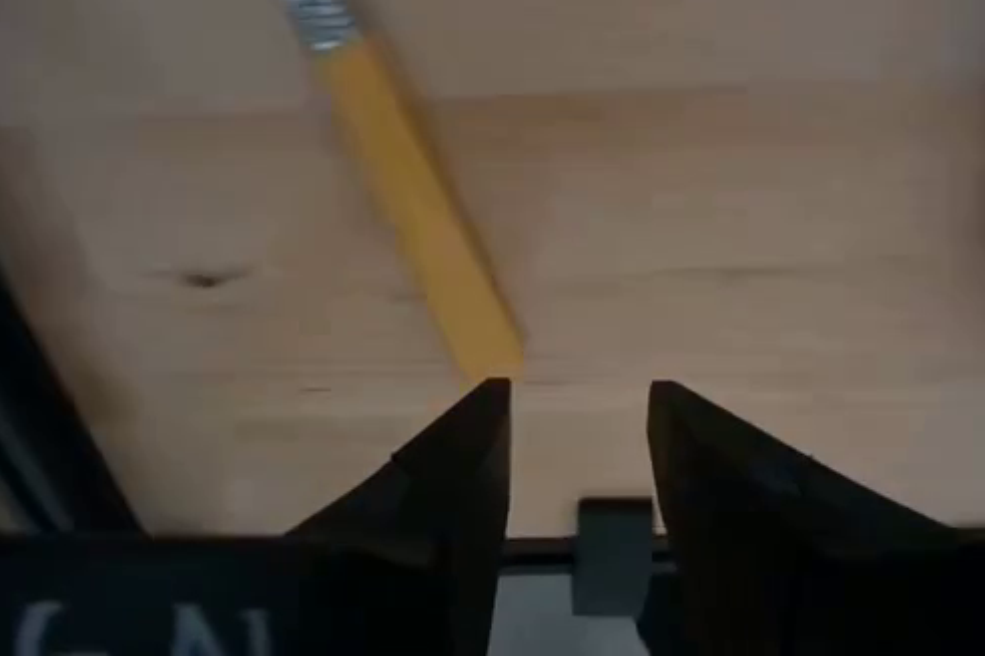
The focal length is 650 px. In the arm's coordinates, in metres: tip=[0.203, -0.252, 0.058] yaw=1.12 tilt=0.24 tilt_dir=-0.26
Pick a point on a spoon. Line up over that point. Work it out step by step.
Spoon: pixel (408, 205)
Going straight down, the gripper lands at: (556, 224)
Gap right in the picture ≈ -0.037 m
Gap up in the picture ≈ 0.008 m
Picture right, in the arm's axes = (cos(yaw), sin(yaw)) = (cos(1.12), sin(1.12)) = (0.436, 0.900)
Picture up, in the arm's axes = (-sin(yaw), cos(yaw)) = (-0.900, 0.436)
Move = gap right * picture right + gap up * picture up = -0.037 * (0.436, 0.900) + 0.008 * (-0.900, 0.436) = (-0.023, -0.030) m
New position = tip + move = (0.203, -0.252) + (-0.023, -0.030) = (0.180, -0.282) m
Length of the move = sqrt((-0.023)^2 + (-0.030)^2) = 0.038 m
Already lined up (within 0.02 m)? 0.038 >= 0.02, so no
